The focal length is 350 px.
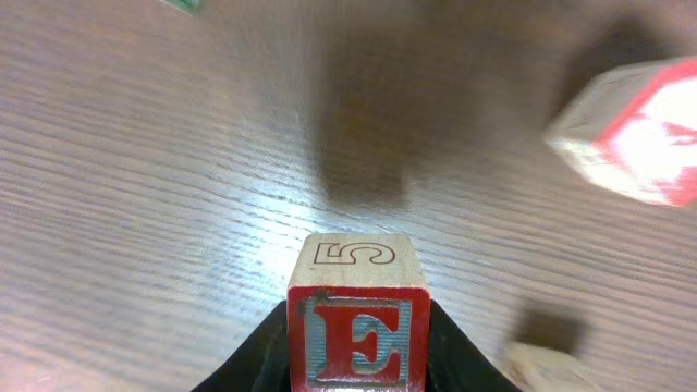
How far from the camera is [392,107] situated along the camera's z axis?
0.127 m

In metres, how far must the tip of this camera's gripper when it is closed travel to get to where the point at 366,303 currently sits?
0.025

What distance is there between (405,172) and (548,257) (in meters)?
0.067

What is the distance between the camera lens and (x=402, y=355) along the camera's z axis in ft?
0.249

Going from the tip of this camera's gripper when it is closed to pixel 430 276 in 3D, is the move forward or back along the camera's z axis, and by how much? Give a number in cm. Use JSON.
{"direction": "forward", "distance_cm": 4.8}

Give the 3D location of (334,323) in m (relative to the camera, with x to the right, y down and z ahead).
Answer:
(-0.003, 0.027, 0.075)

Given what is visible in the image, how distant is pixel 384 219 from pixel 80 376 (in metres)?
0.161

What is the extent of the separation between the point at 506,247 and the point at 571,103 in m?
0.057

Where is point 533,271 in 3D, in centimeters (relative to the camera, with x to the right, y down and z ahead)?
(7.3, 3.0, 14.1)

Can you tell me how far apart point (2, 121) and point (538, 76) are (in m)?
0.200

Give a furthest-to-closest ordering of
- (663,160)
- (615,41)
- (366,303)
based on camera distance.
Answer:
1. (615,41)
2. (663,160)
3. (366,303)

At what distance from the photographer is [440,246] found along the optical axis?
14.0 centimetres

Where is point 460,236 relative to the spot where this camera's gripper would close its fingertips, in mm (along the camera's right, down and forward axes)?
(44, -18, 43)

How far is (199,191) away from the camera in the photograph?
0.138m

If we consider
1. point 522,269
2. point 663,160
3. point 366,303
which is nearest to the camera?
point 366,303

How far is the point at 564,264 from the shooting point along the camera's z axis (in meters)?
0.139

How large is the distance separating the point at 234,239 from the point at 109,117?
0.215 feet

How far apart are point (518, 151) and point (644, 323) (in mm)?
93

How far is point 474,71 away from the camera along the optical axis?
0.123 metres

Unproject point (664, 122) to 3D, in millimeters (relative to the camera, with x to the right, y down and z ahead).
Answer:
(85, -20, 95)

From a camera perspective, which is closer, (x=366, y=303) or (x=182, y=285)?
(x=366, y=303)

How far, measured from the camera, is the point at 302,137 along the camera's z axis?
131 mm

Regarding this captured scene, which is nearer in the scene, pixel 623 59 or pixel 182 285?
pixel 623 59

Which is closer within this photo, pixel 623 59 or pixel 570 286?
pixel 623 59

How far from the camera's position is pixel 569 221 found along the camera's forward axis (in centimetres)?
13.5

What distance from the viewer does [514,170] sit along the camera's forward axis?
131 millimetres

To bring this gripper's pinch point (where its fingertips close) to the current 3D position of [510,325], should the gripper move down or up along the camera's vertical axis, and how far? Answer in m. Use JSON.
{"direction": "down", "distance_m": 0.020}
